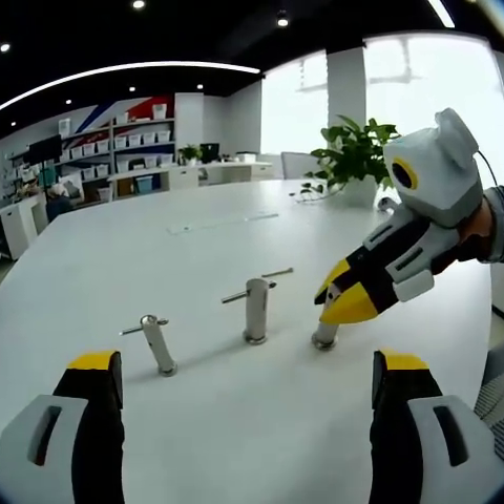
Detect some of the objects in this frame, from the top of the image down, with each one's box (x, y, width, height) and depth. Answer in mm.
white storage bin: [152, 104, 15, 16], 3915 mm
green potted plant: [300, 116, 100, 90], 687 mm
white storage bin: [128, 134, 14, 13], 3904 mm
white storage bin: [113, 135, 14, 15], 3797 mm
white storage bin: [97, 140, 12, 13], 3689 mm
green potted plant: [178, 144, 24, 22], 2983 mm
white chair: [281, 152, 39, 28], 1605 mm
white storage bin: [117, 161, 12, 12], 4064 mm
blue storage bin: [135, 175, 18, 19], 4149 mm

